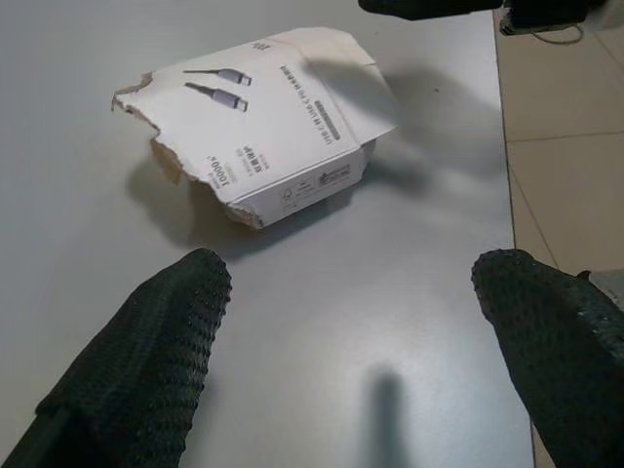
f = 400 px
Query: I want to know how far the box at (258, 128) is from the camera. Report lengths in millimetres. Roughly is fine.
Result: 175
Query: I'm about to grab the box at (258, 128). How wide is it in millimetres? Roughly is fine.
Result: 114
